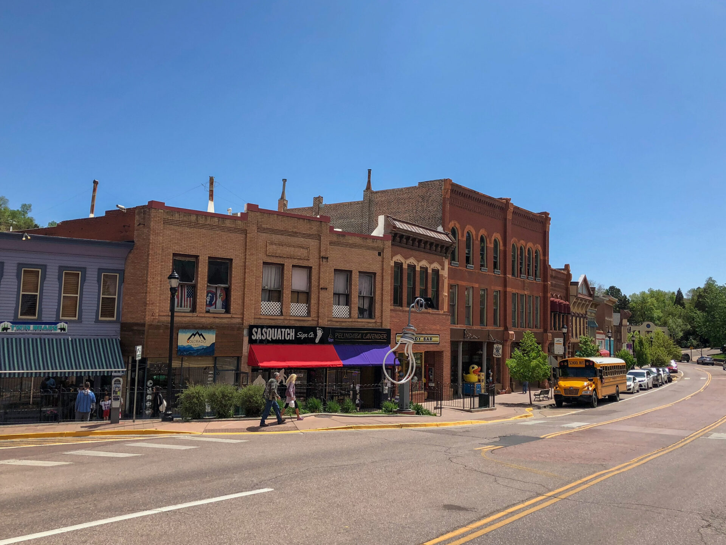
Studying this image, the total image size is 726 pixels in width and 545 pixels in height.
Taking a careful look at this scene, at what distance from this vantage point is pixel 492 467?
13.2 m

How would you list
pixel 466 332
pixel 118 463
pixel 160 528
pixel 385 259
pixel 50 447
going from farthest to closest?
pixel 466 332
pixel 385 259
pixel 50 447
pixel 118 463
pixel 160 528

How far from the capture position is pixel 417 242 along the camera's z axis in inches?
1312

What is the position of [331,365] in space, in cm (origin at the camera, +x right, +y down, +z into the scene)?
(-144, 430, 2611)

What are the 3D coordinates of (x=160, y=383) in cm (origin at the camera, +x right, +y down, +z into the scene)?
(-807, 441, 2255)

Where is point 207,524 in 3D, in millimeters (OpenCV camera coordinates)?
(-2191, 3535, 7945)

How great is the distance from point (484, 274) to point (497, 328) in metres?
4.38

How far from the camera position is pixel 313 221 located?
2730 cm

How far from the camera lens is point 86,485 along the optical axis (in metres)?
10.3

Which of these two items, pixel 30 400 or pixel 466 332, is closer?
pixel 30 400

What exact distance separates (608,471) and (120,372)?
56.3 ft

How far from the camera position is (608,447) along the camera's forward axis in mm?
17453

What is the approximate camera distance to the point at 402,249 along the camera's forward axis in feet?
106

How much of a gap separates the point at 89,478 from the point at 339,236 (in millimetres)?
18943

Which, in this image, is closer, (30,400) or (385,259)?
(30,400)

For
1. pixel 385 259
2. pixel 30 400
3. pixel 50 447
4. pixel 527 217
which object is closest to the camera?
pixel 50 447

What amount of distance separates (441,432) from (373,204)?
897 inches

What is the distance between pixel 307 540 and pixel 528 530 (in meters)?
3.30

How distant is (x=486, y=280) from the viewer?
40.9 metres

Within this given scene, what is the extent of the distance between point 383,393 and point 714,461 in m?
14.9

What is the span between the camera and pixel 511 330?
4325 centimetres

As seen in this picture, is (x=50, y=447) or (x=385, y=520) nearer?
(x=385, y=520)

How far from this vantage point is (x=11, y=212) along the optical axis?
7350 cm
